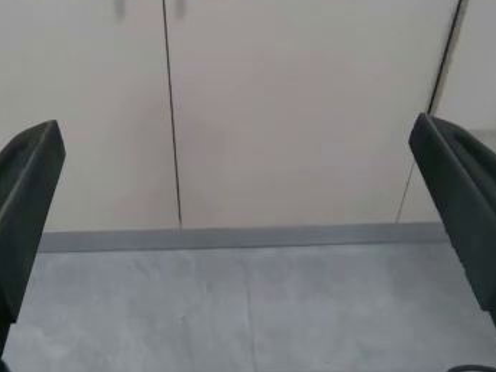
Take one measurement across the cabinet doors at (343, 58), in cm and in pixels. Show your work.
True size ≈ 39.4 cm
Endpoints: (170, 58), (437, 58)
Apparent size = 437 - 170 = 267 px
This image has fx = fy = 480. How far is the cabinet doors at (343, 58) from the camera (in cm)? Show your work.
Distance = focal length · true size / apparent size = 480 · 39.4 / 267 = 70.8 cm
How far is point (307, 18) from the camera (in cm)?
66.0
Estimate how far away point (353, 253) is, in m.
0.995
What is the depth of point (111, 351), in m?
0.865
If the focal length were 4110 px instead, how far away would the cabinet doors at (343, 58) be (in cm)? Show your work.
Distance = focal length · true size / apparent size = 4110 · 39.4 / 267 = 606.5 cm
